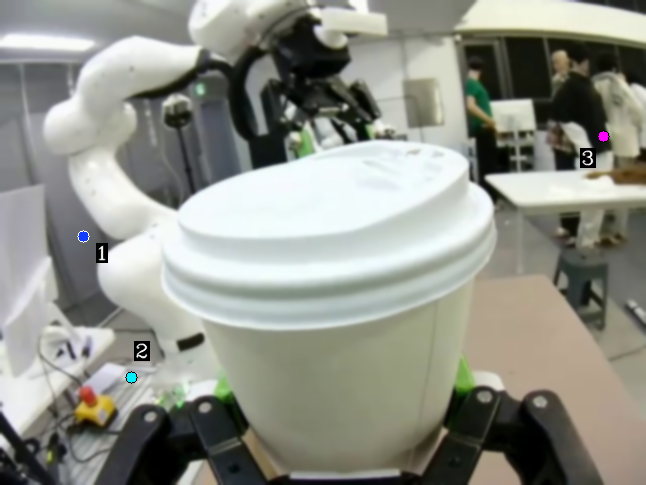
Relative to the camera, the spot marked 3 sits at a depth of 2.12 metres.
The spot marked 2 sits 0.88 metres from the camera.
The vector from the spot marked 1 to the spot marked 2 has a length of 2.84 metres.
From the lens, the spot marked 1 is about 3.05 metres away.
